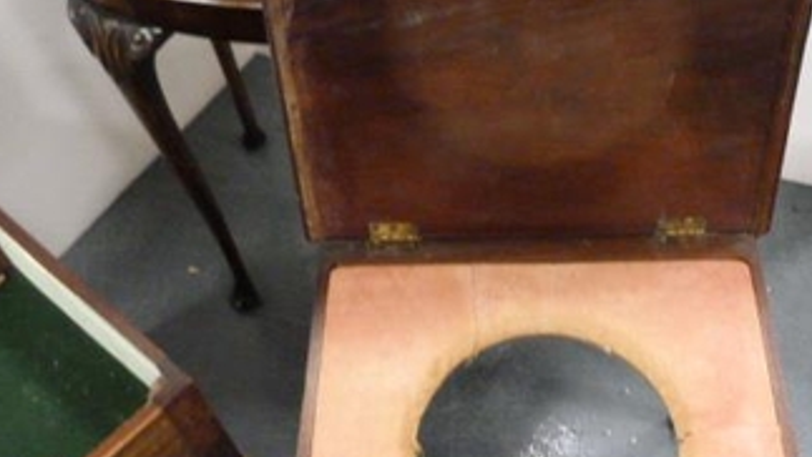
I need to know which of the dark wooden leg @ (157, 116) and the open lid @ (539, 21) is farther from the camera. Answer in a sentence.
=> Between the dark wooden leg @ (157, 116) and the open lid @ (539, 21), the object deeper in the scene is the dark wooden leg.
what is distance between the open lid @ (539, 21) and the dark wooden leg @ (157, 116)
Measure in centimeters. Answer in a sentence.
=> The dark wooden leg @ (157, 116) lies at a distance from the open lid @ (539, 21) of about 54.9 centimeters.
